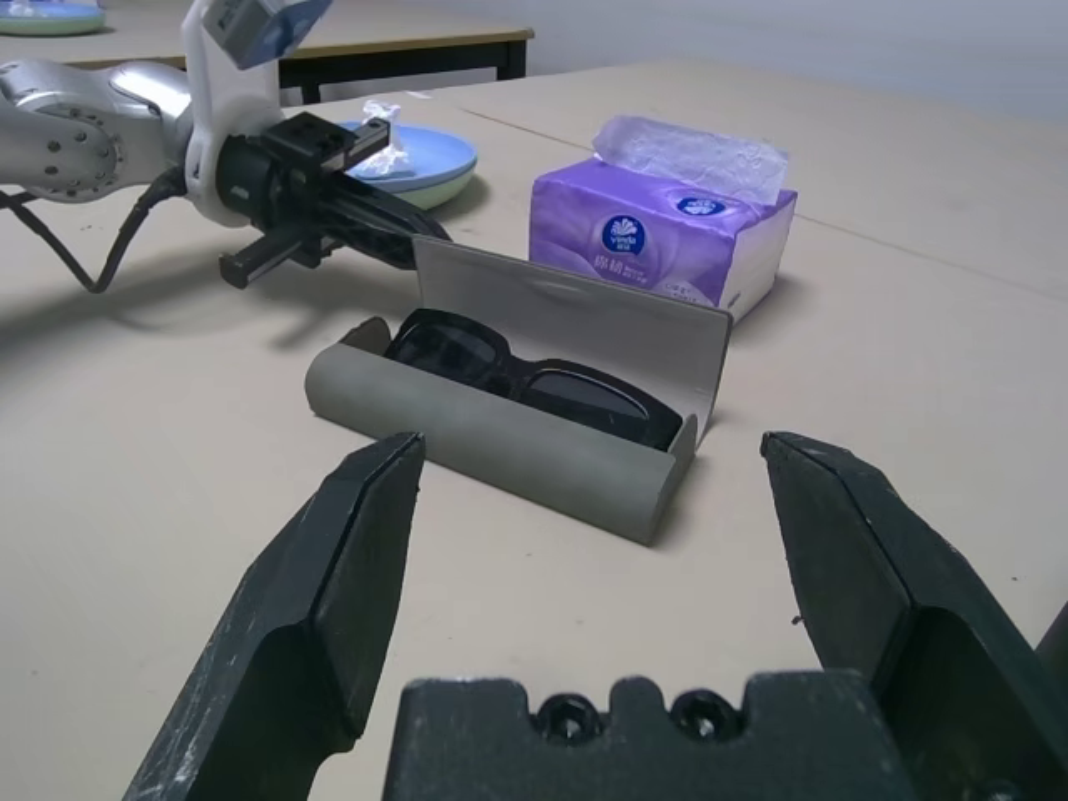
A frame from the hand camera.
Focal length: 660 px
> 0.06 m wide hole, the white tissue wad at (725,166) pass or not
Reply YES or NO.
YES
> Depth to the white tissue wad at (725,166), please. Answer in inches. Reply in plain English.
The camera is separated from the white tissue wad at (725,166) by 14 in.
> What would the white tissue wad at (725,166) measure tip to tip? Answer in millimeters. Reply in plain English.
Measured along its longest side, the white tissue wad at (725,166) is about 107 mm.
